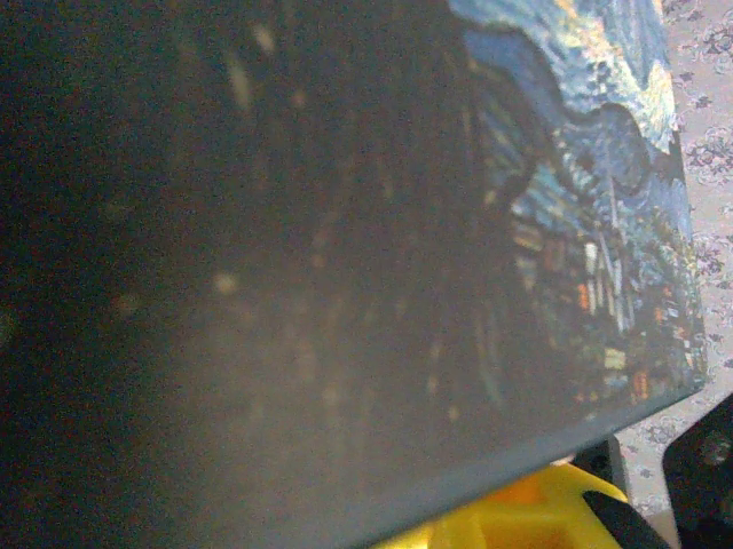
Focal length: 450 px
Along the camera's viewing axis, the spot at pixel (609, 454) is 15.9 centimetres out.
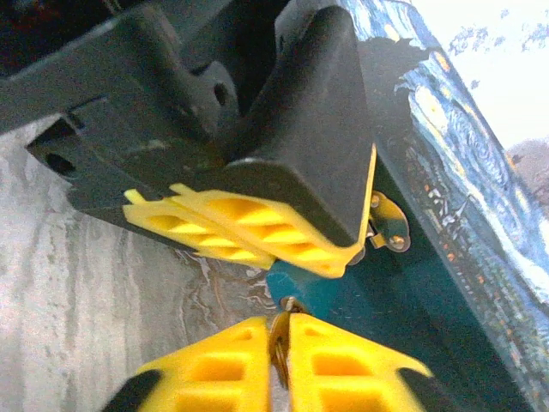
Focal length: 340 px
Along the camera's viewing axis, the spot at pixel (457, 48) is 46.3 centimetres out.
